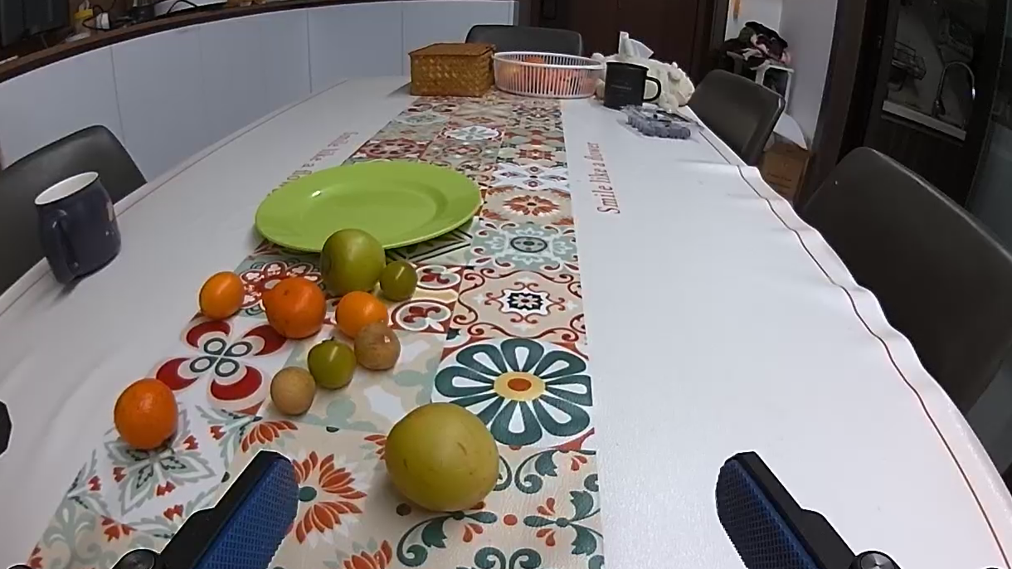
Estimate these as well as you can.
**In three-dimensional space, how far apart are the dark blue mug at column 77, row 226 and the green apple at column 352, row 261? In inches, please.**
roughly 11.8 in

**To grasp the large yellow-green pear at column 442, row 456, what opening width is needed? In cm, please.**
roughly 4.9 cm

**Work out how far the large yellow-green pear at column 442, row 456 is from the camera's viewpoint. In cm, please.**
roughly 20.1 cm

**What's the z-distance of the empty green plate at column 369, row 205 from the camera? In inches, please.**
roughly 19.5 in

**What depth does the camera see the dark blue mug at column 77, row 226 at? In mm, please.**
roughly 351 mm

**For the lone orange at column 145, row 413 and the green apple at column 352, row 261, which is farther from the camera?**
the green apple

